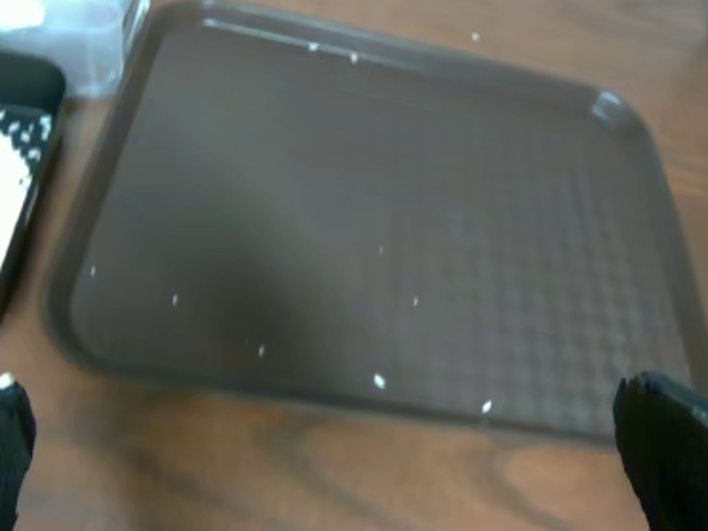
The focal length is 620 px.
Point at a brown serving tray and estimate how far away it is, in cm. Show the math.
Position in the image: (373, 233)
Opposite edges: (90, 175), (687, 264)
Apparent size = √((687 − 90)² + (264 − 175)²) = 604 px
Real size ≈ 41.6 cm
Depth = focal length × real size ÷ apparent size = 620 × 41.6 ÷ 604 = 42.7 cm
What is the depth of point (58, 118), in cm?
36.8
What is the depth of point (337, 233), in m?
0.397
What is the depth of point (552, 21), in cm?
58.8
